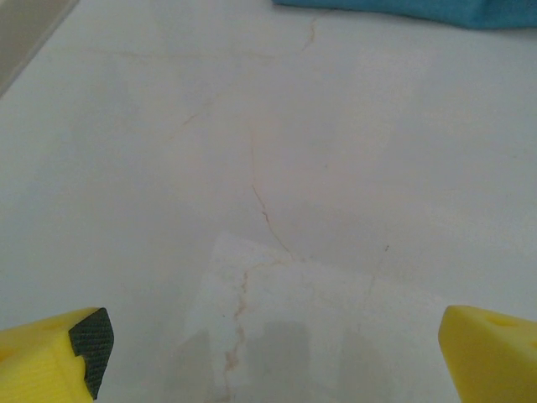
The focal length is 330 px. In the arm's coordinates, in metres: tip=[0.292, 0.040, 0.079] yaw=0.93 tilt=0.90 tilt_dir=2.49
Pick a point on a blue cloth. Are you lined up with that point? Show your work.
Blue cloth: pixel (482, 14)
Going straight down, the gripper lands at: (273, 337)
Error right in the image ≈ 0.146 m
Error up in the image ≈ 0.202 m
Image right, in the arm's axes = (cos(yaw), sin(yaw)) = (cos(0.93), sin(0.93)) = (0.598, 0.802)
Image up, in the arm's axes = (-sin(yaw), cos(yaw)) = (-0.802, 0.598)
Move = error right × image right + error up × image up = 0.146 × (0.598, 0.802) + 0.202 × (-0.802, 0.598) = (-0.075, 0.238) m
Goal = tip + move = (0.292, 0.040) + (-0.075, 0.238) = (0.217, 0.278) m
Distance to move = √((-0.075)² + 0.238²) = 0.250 m
Lined up (within 0.02 m)? 0.250 ≥ 0.02, so no
